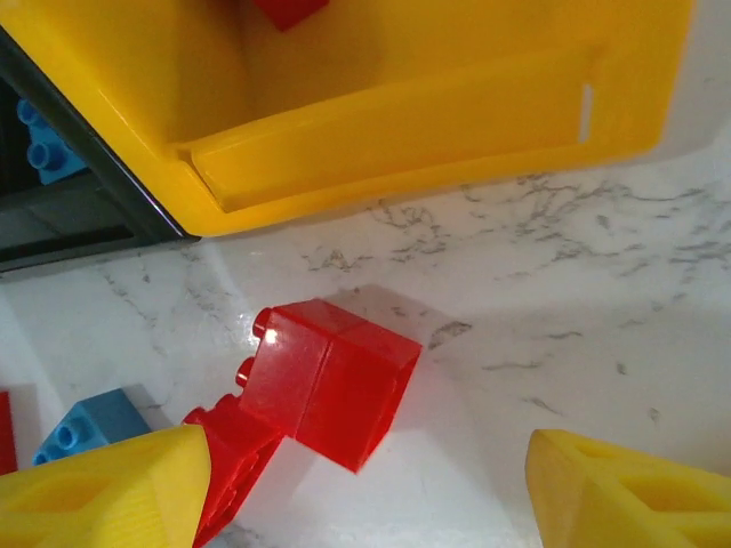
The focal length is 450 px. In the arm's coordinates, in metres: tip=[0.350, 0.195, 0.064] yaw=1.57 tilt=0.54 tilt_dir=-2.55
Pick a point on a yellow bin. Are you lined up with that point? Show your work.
Yellow bin: pixel (249, 148)
Spot straight below the gripper: (420, 394)
Error right in the image: about -0.031 m
Error up in the image: about 0.067 m
Image right, in the arm's axes = (cos(yaw), sin(yaw)) = (cos(1.57), sin(1.57)) = (0.001, 1.000)
Image up, in the arm's axes = (-sin(yaw), cos(yaw)) = (-1.000, 0.001)
Move = error right * image right + error up * image up = -0.031 * (0.001, 1.000) + 0.067 * (-1.000, 0.001) = (-0.067, -0.031) m
Target = tip + move = (0.350, 0.195) + (-0.067, -0.031) = (0.283, 0.164) m
Length of the move = sqrt((-0.067)^2 + (-0.031)^2) = 0.074 m
Lined up (within 0.02 m)? 0.074 >= 0.02, so no
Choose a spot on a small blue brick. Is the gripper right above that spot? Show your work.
Small blue brick: pixel (105, 419)
Spot straight below the gripper: (420, 394)
Error right in the image: about -0.113 m
Error up in the image: about -0.015 m
Image right, in the arm's axes = (cos(yaw), sin(yaw)) = (cos(1.57), sin(1.57)) = (0.001, 1.000)
Image up, in the arm's axes = (-sin(yaw), cos(yaw)) = (-1.000, 0.001)
Move = error right * image right + error up * image up = -0.113 * (0.001, 1.000) + (-0.015) * (-1.000, 0.001) = (0.015, -0.113) m
Target = tip + move = (0.350, 0.195) + (0.015, -0.113) = (0.365, 0.082) m
Length of the move = sqrt(0.015^2 + (-0.113)^2) = 0.114 m
Lined up (within 0.02 m)? 0.114 >= 0.02, so no
